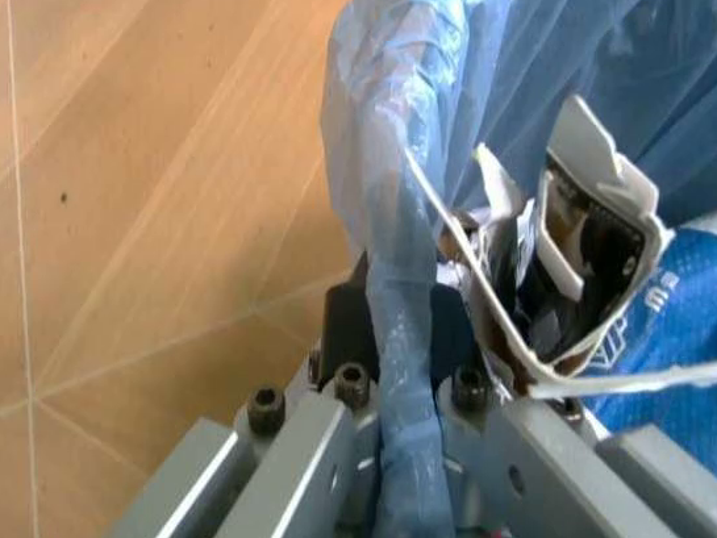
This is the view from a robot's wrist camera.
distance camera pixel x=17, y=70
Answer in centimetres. Roughly 47.5 cm from the viewpoint.
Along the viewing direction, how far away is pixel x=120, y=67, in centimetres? Approximately 49.3 cm.
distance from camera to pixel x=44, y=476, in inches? Approximately 13.7 in.
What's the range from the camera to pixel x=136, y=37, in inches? 20.1 in, roughly.
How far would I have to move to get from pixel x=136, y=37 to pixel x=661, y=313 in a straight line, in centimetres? Around 56.5 cm.
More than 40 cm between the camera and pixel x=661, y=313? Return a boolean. False
